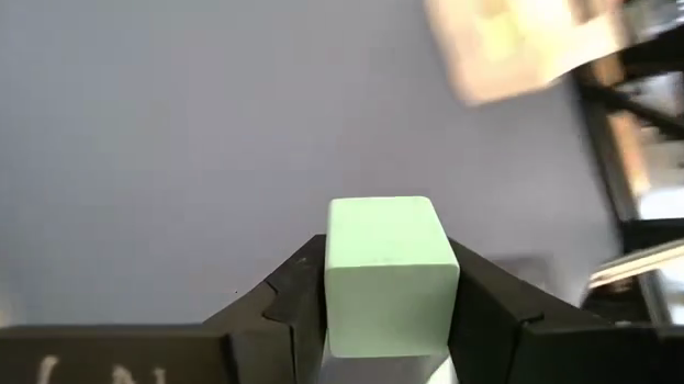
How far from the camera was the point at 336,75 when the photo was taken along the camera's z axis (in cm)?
26.5

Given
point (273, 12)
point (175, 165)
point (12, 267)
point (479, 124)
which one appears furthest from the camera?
point (479, 124)

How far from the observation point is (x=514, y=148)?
0.389 meters

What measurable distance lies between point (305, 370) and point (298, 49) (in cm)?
22.3

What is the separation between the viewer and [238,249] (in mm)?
213

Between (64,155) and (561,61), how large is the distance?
0.414 m

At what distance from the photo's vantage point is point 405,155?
0.973 ft

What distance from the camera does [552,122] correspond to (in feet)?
1.451

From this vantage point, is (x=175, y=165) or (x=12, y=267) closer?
(x=12, y=267)

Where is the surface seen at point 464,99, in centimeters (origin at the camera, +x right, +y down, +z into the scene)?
(12.1, -9.1, 34.7)

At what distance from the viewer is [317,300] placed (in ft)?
0.269

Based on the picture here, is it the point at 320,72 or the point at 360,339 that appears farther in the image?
the point at 320,72

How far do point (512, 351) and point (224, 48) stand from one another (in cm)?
22.1

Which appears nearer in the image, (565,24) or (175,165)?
(175,165)

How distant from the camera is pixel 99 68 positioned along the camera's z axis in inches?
7.17

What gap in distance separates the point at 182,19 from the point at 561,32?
1.321ft

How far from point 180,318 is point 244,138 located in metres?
0.109

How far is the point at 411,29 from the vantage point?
31.4 centimetres

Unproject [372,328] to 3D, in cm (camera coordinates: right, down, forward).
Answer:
(0.7, 3.3, 8.5)

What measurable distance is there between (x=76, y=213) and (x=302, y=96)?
0.486 ft

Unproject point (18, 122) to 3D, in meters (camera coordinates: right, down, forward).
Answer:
(-0.148, -0.032, 0.162)

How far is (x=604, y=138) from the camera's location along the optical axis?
491mm

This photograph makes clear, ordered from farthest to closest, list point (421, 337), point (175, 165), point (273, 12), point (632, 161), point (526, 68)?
point (632, 161) → point (526, 68) → point (273, 12) → point (175, 165) → point (421, 337)
